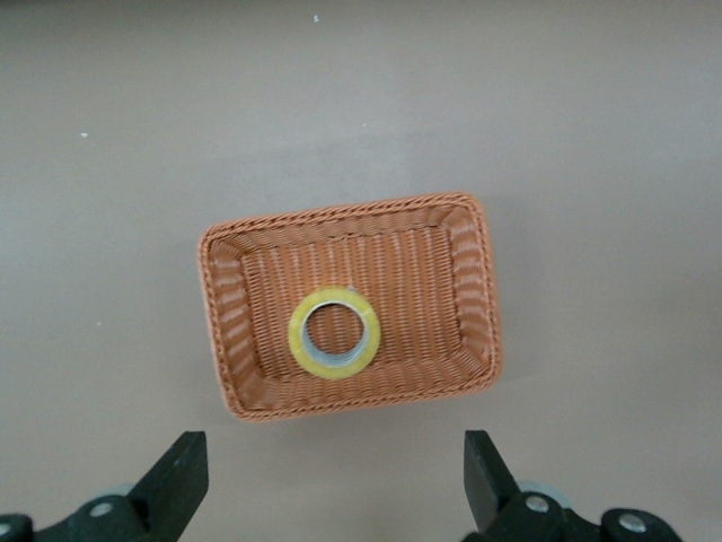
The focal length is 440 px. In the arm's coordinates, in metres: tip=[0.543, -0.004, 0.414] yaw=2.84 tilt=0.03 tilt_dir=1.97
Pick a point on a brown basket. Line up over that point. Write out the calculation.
Brown basket: pixel (414, 254)
Going straight down, the gripper lands at: (351, 294)
Gap right in the picture: about 0.084 m
Gap up in the picture: about 0.043 m
Picture right, in the arm's axes = (cos(yaw), sin(yaw)) = (cos(2.84), sin(2.84)) = (-0.955, 0.297)
Picture up, in the arm's axes = (-sin(yaw), cos(yaw)) = (-0.297, -0.955)
Move = gap right * picture right + gap up * picture up = 0.084 * (-0.955, 0.297) + 0.043 * (-0.297, -0.955) = (-0.093, -0.016) m
Target = tip + move = (0.543, -0.004) + (-0.093, -0.016) = (0.450, -0.020) m
Distance to move = sqrt((-0.093)^2 + (-0.016)^2) = 0.094 m
Already lined up (within 0.02 m)? 0.094 >= 0.02, so no
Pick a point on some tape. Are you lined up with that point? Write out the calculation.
Tape: pixel (322, 364)
Going straight down, the gripper lands at: (351, 294)
Gap right in the picture: about -0.037 m
Gap up in the picture: about -0.086 m
Picture right, in the arm's axes = (cos(yaw), sin(yaw)) = (cos(2.84), sin(2.84)) = (-0.955, 0.297)
Picture up, in the arm's axes = (-sin(yaw), cos(yaw)) = (-0.297, -0.955)
Move = gap right * picture right + gap up * picture up = -0.037 * (-0.955, 0.297) + (-0.086) * (-0.297, -0.955) = (0.061, 0.071) m
Target = tip + move = (0.543, -0.004) + (0.061, 0.071) = (0.604, 0.067) m
Distance to move = sqrt(0.061^2 + 0.071^2) = 0.094 m
Lined up (within 0.02 m)? 0.094 >= 0.02, so no
